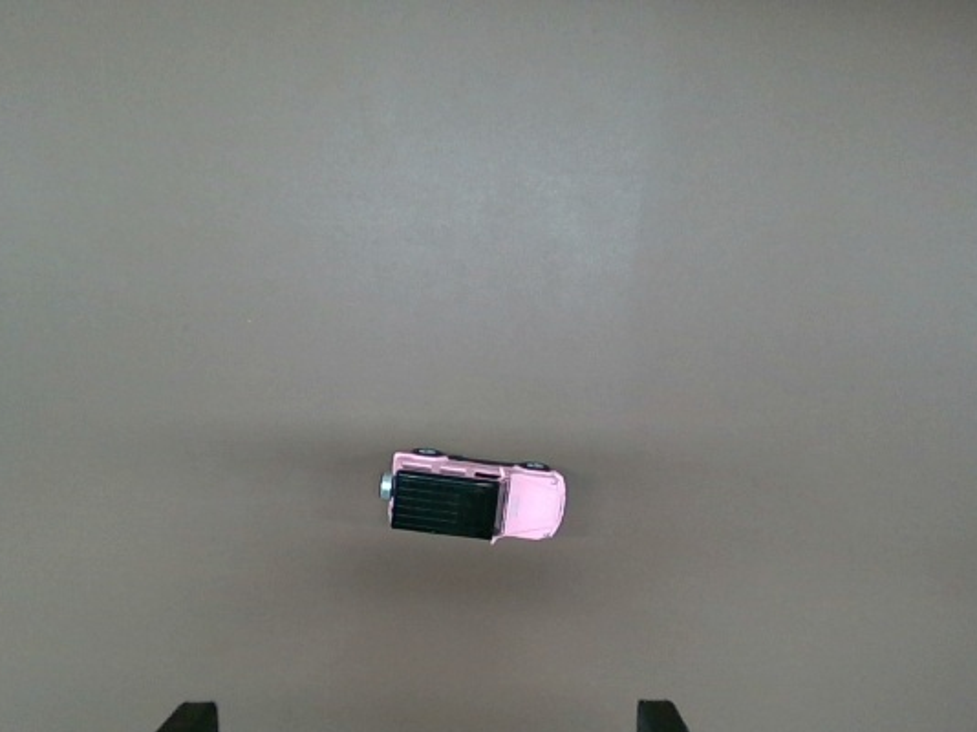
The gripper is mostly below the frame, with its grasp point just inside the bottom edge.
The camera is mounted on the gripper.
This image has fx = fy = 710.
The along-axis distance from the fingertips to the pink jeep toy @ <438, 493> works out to 0.319 m.
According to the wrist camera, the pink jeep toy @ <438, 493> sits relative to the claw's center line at 0.003 m up.
